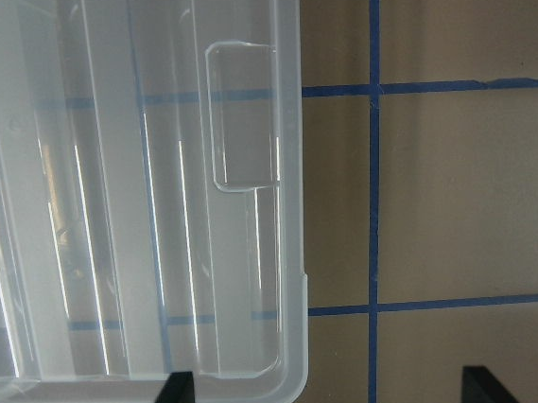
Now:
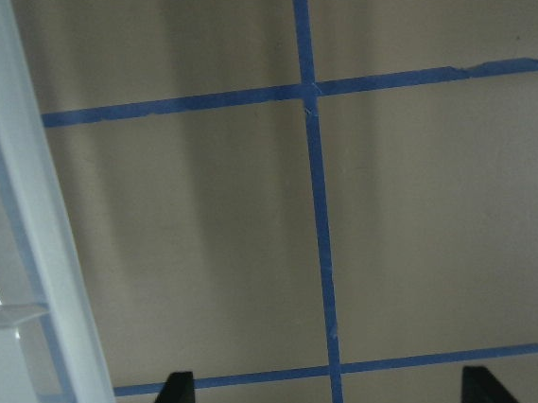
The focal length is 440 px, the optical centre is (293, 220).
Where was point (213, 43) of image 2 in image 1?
[310, 51]
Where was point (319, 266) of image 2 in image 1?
[368, 223]
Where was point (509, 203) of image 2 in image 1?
[511, 183]
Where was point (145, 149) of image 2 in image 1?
[250, 125]
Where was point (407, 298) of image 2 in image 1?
[432, 252]
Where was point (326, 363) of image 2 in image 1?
[367, 303]
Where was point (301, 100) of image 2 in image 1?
[368, 96]
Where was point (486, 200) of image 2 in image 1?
[494, 179]
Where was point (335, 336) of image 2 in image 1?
[375, 280]
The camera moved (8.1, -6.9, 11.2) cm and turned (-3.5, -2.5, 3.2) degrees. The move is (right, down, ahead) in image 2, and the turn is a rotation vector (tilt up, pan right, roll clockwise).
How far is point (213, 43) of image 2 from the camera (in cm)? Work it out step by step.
In image 1: (310, 51)
Lens distortion: small
Without the rotation = (310, 51) rotated by (3.5, 2.5, -3.2) degrees = (319, 18)
Disparity in x = 319 − 213 = 106 px
Pixels from centre = 319 − 293 = 26 px
Depth = (focal length × move right − pixels from centre × move ahead) ÷ disparity = (440 × 8.1 − 26 × 11.2) ÷ 106 = (3564 − 291.2) ÷ 106 = 3272.8 ÷ 106 = 30.9 cm
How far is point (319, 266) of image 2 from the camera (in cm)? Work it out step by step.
In image 1: (368, 223)
Lens distortion: small
Without the rotation = (368, 223) rotated by (3.5, 2.5, -3.2) degrees = (387, 191)
Disparity in y = 191 − 266 = -75 px
Pixels from centre = 191 − 220 = -29 px
Depth = (focal length × move down − pixels from centre × move ahead) ÷ disparity = (440 × (-6.9) − (-29) × 11.2) ÷ (-75) = (-3036 − (-324.8)) ÷ (-75) = -2711.2 ÷ (-75) = 36.1 cm
